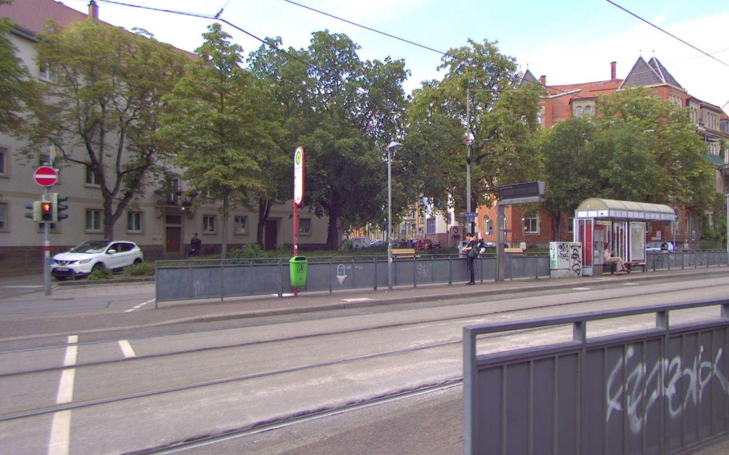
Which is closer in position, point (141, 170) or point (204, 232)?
point (141, 170)

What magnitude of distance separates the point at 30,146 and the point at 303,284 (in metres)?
25.6

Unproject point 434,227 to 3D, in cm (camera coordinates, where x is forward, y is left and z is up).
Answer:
(7679, -1188, 4)

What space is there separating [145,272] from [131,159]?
1764 cm

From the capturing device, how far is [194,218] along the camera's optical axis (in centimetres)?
3849

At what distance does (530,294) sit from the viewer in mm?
11669

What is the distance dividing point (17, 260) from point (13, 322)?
21.9 m

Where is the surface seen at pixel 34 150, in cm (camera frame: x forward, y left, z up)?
(2836, 2015, 449)

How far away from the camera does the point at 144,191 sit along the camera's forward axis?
115 feet

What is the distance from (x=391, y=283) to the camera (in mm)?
15062

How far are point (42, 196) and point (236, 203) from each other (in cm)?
1520

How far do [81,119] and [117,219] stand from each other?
958 centimetres

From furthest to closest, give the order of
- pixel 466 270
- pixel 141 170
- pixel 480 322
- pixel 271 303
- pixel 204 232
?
pixel 204 232
pixel 141 170
pixel 466 270
pixel 271 303
pixel 480 322

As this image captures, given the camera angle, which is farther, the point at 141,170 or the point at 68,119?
the point at 141,170

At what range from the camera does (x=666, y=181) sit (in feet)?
130

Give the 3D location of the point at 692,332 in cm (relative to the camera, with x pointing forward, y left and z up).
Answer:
(627, -464, -143)

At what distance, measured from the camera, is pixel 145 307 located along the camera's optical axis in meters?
9.39

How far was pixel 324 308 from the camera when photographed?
9408mm

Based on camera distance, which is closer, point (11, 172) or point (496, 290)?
point (496, 290)

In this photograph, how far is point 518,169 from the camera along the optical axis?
31.1m

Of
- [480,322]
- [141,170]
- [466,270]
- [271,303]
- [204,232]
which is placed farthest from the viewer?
[204,232]

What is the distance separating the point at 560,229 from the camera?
1967 inches

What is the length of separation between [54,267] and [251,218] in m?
24.2
